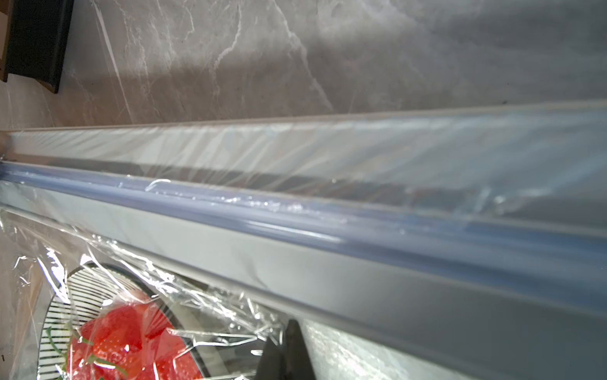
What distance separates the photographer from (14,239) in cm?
30.3

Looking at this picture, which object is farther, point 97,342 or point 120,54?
point 120,54

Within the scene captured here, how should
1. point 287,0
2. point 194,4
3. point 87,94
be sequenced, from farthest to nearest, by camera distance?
point 87,94 > point 194,4 > point 287,0

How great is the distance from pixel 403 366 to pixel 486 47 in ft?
0.411

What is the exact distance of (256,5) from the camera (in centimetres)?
14.5

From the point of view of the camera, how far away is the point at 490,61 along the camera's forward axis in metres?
0.103

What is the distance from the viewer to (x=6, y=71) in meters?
0.212

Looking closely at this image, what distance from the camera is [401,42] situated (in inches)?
4.53

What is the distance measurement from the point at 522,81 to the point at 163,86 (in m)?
0.199

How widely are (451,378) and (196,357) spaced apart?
0.368 feet

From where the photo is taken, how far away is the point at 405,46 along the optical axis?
114mm

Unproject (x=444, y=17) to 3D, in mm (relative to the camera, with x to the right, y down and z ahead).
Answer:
(56, -65, 108)

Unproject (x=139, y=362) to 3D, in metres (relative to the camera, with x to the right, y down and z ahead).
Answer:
(-0.088, 0.086, 0.135)

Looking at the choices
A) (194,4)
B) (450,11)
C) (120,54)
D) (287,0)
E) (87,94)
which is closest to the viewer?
(450,11)

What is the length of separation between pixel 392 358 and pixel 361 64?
0.408ft

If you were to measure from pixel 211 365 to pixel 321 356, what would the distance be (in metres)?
0.054

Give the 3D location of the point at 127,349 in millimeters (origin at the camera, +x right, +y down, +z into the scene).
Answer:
(-100, 84, 141)

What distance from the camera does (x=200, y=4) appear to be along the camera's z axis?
0.163 m

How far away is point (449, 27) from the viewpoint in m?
0.108

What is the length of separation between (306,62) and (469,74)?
7.1 centimetres

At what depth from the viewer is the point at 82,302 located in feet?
0.569

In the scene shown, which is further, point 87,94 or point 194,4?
point 87,94
